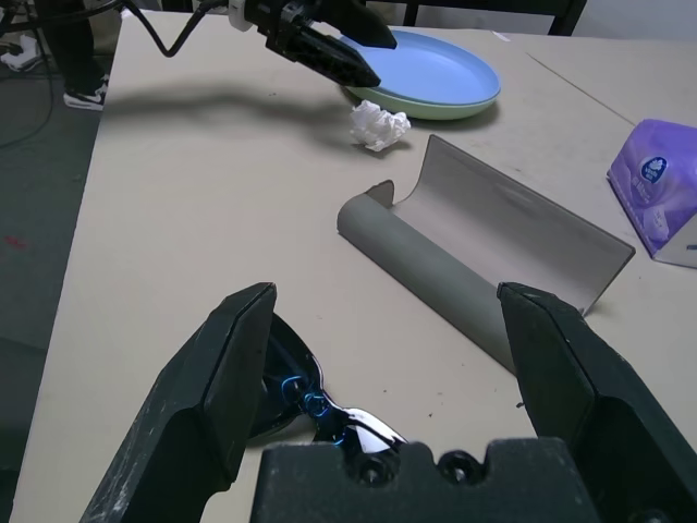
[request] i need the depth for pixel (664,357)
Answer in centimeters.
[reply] 25 centimeters
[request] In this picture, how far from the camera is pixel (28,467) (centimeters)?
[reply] 16 centimeters
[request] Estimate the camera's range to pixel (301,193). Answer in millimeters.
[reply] 319 millimeters
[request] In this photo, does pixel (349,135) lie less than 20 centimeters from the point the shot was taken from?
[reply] No
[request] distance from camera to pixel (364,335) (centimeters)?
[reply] 23 centimeters
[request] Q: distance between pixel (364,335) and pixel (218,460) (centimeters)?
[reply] 15 centimeters
